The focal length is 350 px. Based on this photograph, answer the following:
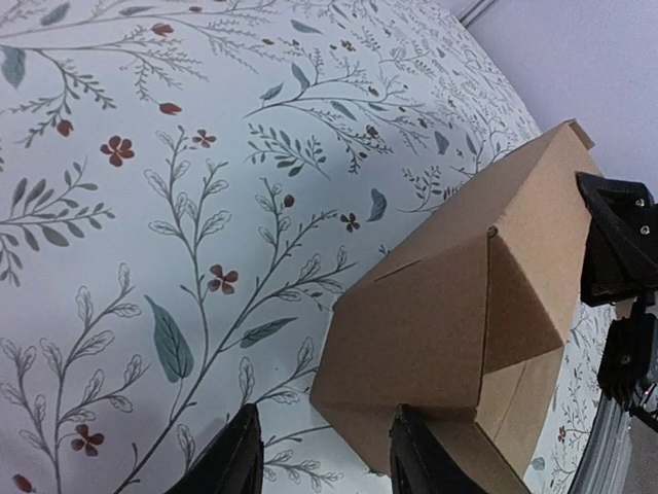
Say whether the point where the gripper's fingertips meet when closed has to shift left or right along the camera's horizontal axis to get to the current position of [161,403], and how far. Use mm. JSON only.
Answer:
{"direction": "left", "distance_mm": 62}

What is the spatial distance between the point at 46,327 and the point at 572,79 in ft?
2.757

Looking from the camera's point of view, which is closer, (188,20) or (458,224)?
(458,224)

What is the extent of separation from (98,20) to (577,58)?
0.787 m

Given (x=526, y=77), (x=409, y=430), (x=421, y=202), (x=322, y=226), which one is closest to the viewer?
(x=409, y=430)

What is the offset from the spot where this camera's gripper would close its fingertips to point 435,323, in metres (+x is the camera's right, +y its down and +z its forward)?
(0.033, -0.027, 0.010)

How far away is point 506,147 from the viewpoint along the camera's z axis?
1.323 ft

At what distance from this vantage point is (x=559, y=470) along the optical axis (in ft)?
0.718

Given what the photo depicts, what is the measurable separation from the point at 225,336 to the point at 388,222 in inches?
4.86

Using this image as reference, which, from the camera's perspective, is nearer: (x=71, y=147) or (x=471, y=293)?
(x=471, y=293)

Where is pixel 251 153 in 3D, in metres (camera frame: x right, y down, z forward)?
(-0.040, -0.047, 0.181)

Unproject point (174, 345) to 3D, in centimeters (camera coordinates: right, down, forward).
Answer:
(-5.9, 4.0, 12.3)

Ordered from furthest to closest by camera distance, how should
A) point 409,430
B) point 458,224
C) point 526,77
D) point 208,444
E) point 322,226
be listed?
point 526,77
point 322,226
point 458,224
point 208,444
point 409,430

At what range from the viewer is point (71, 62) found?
14.0cm

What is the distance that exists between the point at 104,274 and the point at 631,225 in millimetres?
287

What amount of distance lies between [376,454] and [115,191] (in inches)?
6.25

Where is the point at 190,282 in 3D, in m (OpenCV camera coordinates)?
(-0.056, 0.017, 0.137)

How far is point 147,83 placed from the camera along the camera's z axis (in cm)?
16.2

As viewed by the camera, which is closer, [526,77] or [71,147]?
[71,147]

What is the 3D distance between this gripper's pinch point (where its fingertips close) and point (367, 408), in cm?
2.3

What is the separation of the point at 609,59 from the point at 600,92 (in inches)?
2.89

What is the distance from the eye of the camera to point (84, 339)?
0.105 metres

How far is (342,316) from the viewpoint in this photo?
6.21 inches

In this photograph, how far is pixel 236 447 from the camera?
6.9cm

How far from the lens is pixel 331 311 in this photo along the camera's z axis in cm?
16.8

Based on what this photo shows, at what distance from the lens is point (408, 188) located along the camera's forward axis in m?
0.242

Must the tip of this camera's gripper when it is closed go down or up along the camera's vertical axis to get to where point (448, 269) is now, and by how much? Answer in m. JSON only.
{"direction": "up", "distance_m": 0.043}
